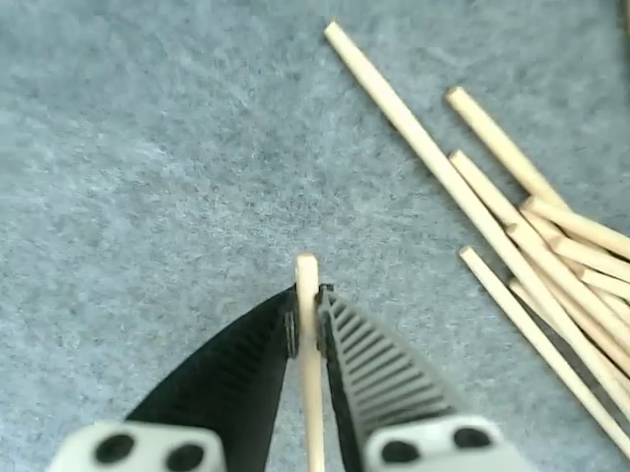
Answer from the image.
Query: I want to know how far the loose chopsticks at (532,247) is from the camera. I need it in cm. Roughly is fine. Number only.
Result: 14
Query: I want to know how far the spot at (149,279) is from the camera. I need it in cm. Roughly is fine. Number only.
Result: 17
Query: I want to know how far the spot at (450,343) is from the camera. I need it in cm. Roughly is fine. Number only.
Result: 18
